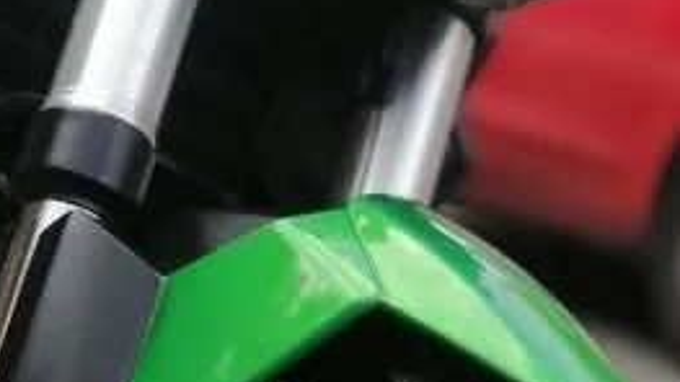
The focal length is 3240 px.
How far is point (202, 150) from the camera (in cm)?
172.3
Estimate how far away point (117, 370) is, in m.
1.361
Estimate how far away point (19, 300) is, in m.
1.369
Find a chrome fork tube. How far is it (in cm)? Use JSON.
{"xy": [412, 114], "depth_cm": 153.4}
